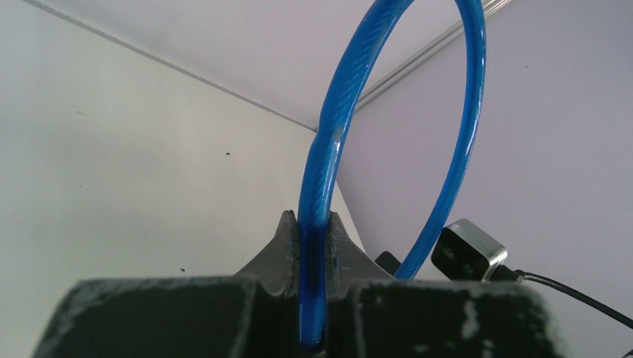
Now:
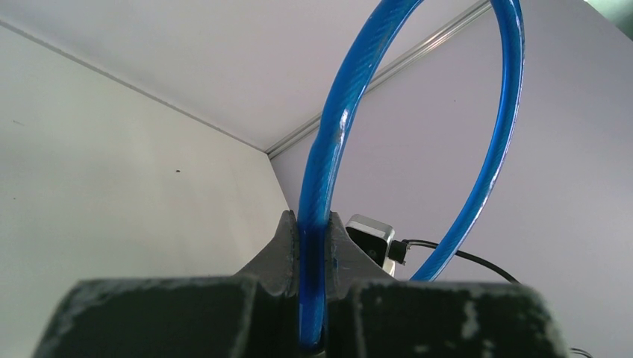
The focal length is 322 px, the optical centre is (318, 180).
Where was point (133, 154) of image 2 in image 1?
[183, 138]
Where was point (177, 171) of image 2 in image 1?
[227, 153]
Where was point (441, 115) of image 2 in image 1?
[508, 84]
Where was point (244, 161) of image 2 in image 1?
[291, 141]
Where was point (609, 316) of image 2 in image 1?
out of view
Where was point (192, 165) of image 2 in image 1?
[239, 147]
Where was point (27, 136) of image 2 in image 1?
[85, 125]
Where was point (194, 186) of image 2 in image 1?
[242, 168]
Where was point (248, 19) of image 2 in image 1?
out of view
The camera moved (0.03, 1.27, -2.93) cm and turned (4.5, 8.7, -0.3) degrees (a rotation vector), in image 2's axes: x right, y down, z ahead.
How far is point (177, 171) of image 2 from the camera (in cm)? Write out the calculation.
Same point in image 1: (227, 153)
Lens distortion: small
Without the rotation = (227, 153) rotated by (-4.5, -8.7, 0.3) degrees = (172, 177)
Disparity in y = 177 − 171 = 6 px, too small to triangulate
Estimated depth ≈ 62.1 cm
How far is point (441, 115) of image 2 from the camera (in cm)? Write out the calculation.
Same point in image 1: (508, 84)
Lens distortion: small
Without the rotation = (508, 84) rotated by (-4.5, -8.7, 0.3) degrees = (445, 118)
Disparity in x = 445 − 441 = 4 px, too small to triangulate
Estimated depth ≈ 88.0 cm
